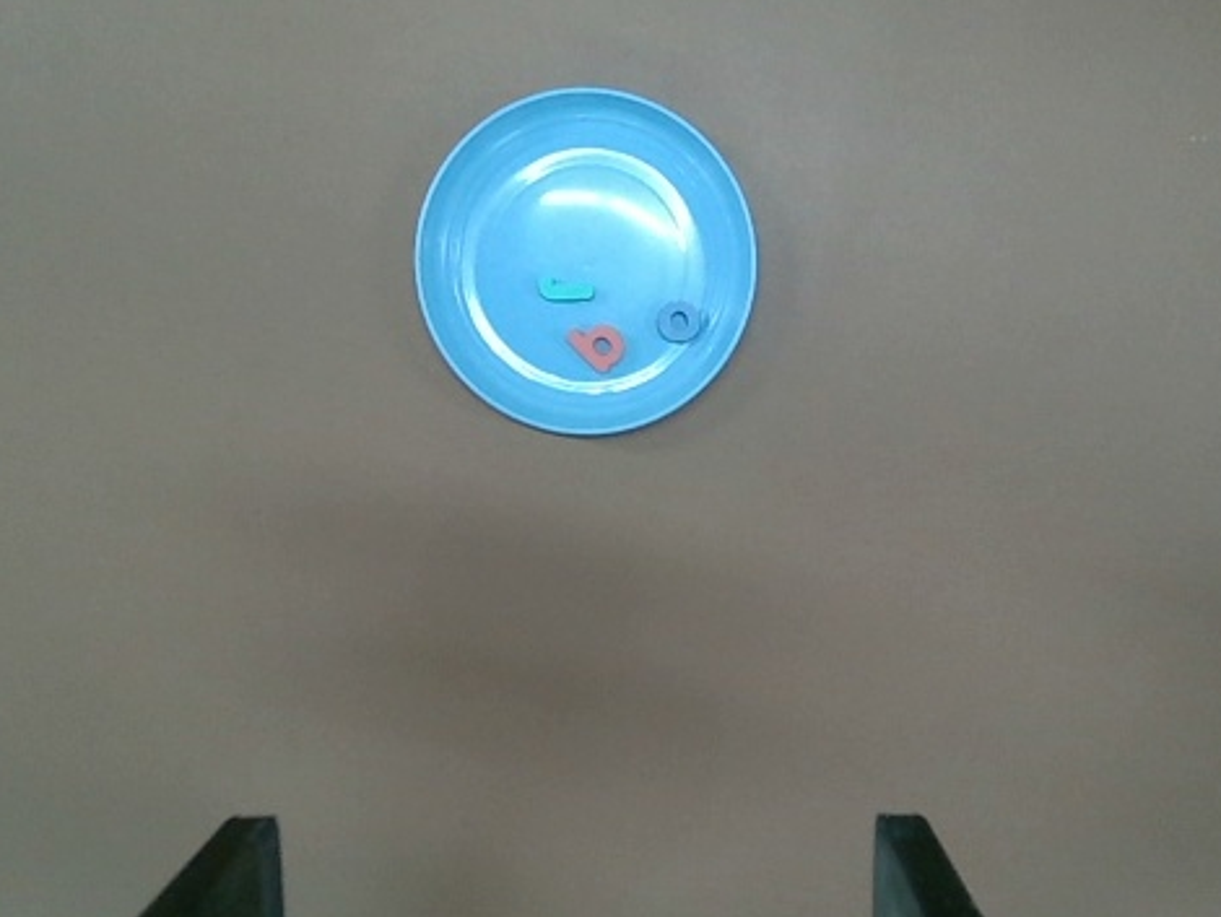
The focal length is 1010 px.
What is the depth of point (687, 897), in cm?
66.2
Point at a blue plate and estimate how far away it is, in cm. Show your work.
Location: (588, 248)
Edges: (585, 89), (585, 432)
Span in pixels = 432 - 89 = 343 px
True span ≈ 19.7 cm
Depth = focal length * true span / span in pixels = 1010 * 19.7 / 343 = 58.0 cm
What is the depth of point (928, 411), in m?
0.61
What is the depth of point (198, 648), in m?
0.64
